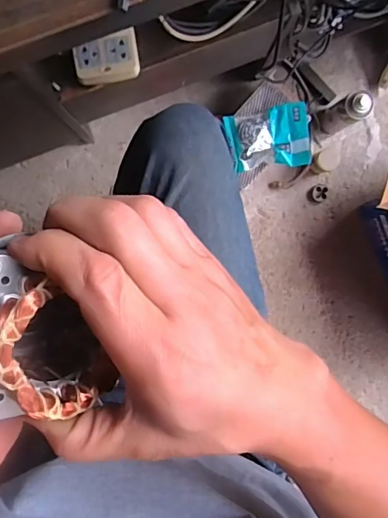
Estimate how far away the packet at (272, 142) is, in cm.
85.5
